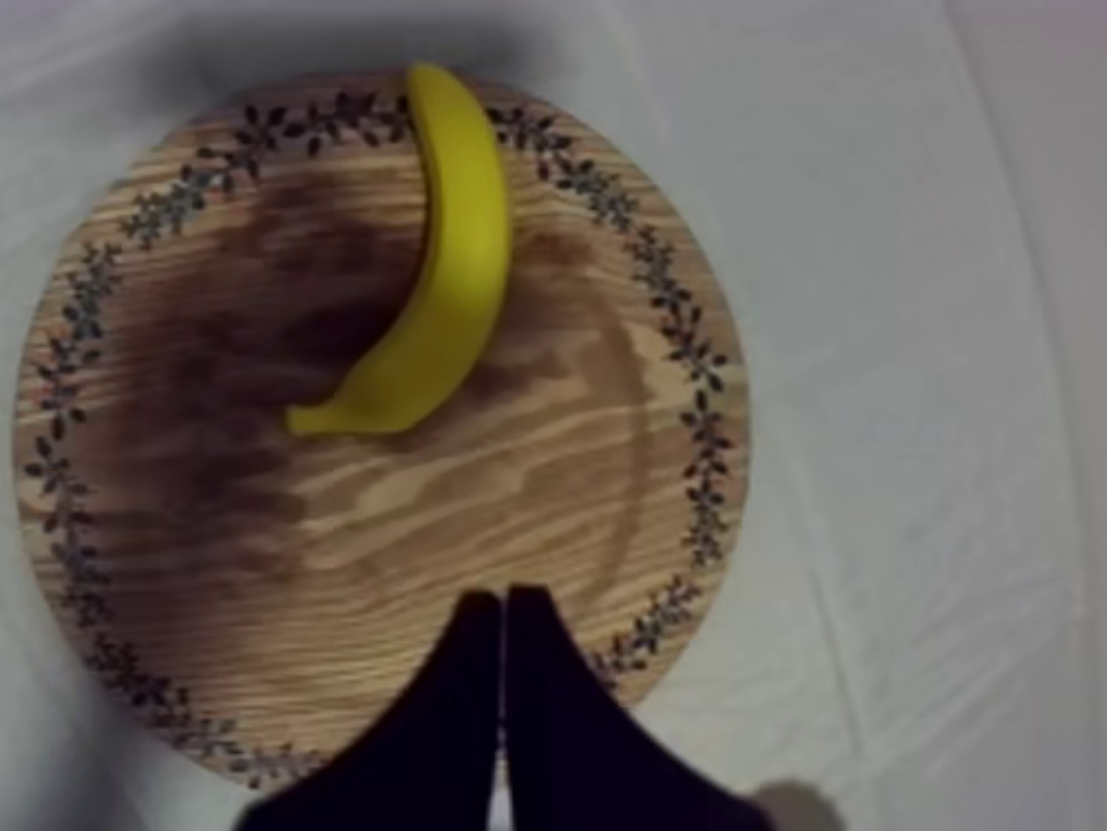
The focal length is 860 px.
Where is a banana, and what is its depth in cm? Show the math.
Location: (412, 370)
Edge pixels: (368, 432), (482, 109)
Size in pixels = √((482 − 368)² + (432 − 109)²) = 343 px
Physical size ≈ 12.8 cm
Distance = focal length × physical size ÷ size in pixels = 860 × 12.8 ÷ 343 = 32.1 cm
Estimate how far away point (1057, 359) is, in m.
0.445
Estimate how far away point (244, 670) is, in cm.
32.7
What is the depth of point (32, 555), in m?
0.294
